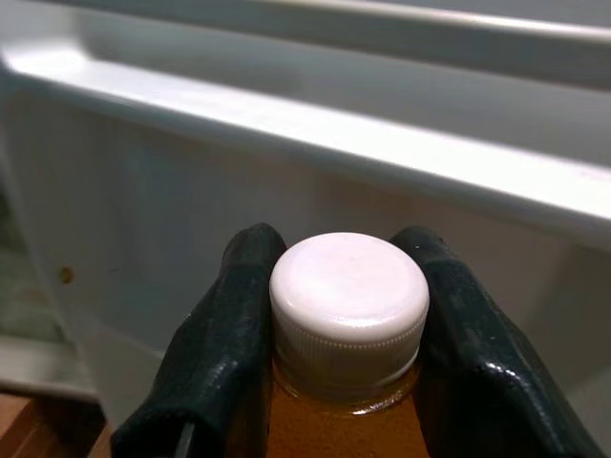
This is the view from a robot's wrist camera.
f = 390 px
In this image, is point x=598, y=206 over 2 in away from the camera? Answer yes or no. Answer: yes
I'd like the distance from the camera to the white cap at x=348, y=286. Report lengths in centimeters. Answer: 6.6 cm or so.
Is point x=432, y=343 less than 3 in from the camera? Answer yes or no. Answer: yes
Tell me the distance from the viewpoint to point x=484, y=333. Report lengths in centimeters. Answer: 5.9 cm from the camera.
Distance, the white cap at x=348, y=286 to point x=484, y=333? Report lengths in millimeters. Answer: Close to 22 mm.
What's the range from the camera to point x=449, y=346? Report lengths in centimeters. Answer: Depth: 6.0 cm.
